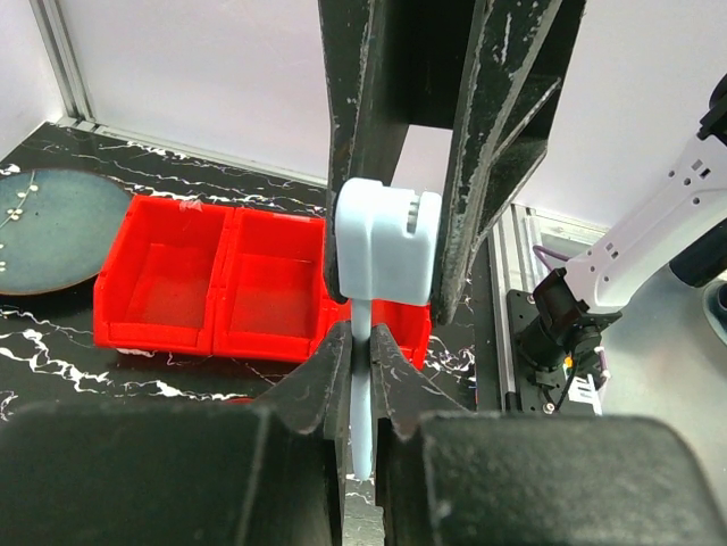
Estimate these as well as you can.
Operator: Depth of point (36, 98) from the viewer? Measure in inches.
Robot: 26.3 in.
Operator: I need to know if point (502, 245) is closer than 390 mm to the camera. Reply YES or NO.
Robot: NO.
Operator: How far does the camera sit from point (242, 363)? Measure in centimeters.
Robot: 51.7 cm.
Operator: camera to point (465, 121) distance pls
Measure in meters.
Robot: 0.098 m.
